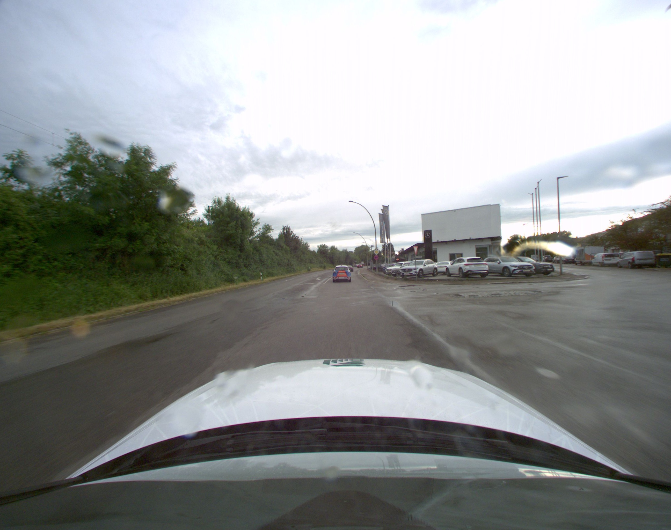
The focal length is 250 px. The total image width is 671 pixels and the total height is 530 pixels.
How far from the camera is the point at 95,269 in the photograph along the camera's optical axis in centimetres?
1248

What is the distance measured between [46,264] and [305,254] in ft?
183

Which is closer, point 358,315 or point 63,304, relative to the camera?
point 358,315

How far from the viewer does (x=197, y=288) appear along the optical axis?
1819 cm

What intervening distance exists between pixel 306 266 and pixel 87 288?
4988cm

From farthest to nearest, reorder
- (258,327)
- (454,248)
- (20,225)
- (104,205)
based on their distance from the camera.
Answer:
(454,248) > (104,205) > (20,225) > (258,327)

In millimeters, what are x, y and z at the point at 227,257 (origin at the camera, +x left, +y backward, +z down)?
(11805, -26264, -583)

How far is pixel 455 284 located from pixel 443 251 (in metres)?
33.8

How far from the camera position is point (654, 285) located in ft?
40.0

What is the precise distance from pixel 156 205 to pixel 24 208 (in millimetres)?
4656

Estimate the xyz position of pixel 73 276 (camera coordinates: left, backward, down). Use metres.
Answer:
(12.05, -11.35, 0.58)

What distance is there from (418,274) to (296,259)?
3792 centimetres

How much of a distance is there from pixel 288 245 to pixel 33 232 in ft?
147

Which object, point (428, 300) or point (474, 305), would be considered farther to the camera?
point (428, 300)

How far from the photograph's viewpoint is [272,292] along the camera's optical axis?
51.4ft

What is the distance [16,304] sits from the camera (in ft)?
27.0

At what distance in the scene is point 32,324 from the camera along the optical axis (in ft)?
26.0

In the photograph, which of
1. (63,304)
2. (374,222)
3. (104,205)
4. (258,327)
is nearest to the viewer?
(258,327)

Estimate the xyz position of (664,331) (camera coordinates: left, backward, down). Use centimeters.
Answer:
(-663, -513, 138)

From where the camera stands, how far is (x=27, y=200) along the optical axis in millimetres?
10723

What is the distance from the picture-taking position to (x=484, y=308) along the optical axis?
824cm

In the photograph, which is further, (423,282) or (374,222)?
(374,222)

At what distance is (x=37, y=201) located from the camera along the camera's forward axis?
1225cm
